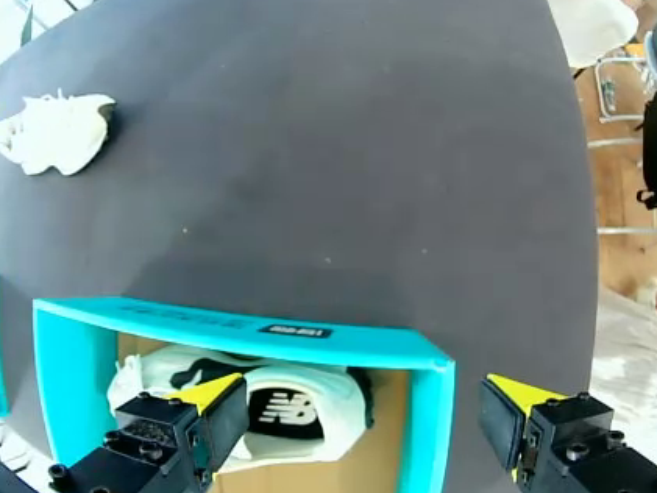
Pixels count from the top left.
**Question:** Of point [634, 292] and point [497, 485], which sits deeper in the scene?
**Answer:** point [634, 292]

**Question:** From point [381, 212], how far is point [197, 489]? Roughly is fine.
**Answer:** approximately 30 cm

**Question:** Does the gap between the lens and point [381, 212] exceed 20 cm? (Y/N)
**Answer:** Y

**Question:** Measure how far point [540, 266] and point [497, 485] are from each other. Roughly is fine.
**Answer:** approximately 27 cm

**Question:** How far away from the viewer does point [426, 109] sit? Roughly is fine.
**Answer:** approximately 35 cm

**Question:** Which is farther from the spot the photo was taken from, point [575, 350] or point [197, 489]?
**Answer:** point [575, 350]

